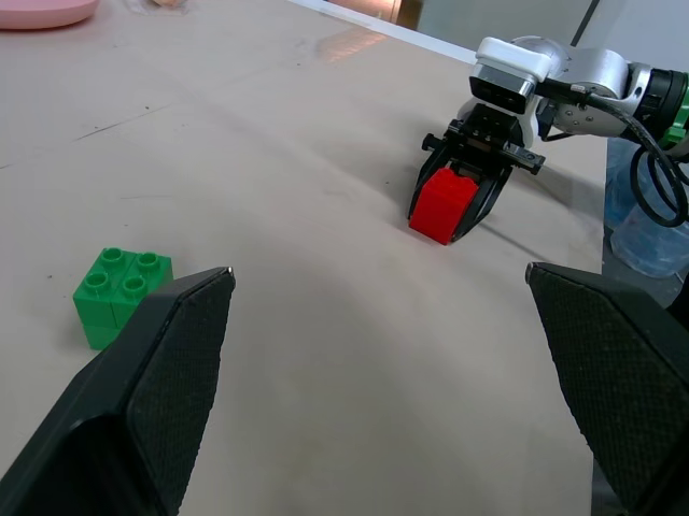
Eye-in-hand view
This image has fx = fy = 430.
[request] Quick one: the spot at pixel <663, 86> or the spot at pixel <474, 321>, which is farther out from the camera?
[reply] the spot at pixel <663, 86>
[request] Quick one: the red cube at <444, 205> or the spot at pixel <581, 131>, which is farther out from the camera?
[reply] the spot at pixel <581, 131>
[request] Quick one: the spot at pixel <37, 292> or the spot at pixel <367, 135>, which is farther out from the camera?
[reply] the spot at pixel <367, 135>
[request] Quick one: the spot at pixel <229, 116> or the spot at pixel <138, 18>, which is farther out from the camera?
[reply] the spot at pixel <138, 18>
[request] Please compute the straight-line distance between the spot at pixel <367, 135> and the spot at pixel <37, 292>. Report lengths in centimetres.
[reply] approx. 29.8 cm
